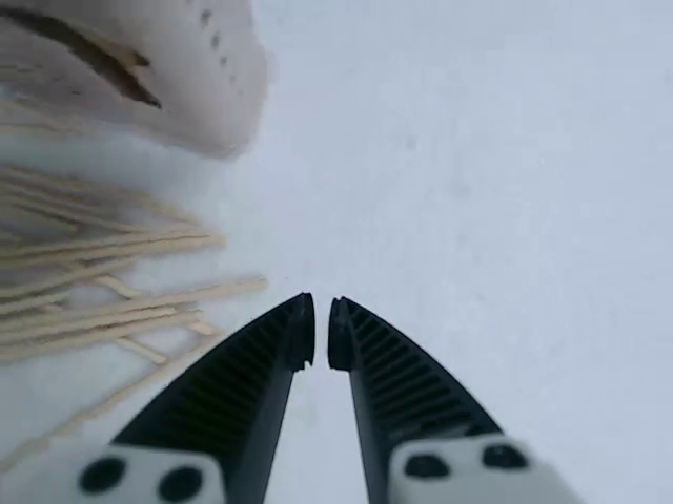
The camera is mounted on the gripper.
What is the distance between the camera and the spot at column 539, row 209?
11.0 in.
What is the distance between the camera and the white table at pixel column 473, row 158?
11.0 in.
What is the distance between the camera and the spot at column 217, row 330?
10.6 in.
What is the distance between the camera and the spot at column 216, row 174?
10.8 in.
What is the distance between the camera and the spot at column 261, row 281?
10.7 in.
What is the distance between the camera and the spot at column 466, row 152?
11.0 in.
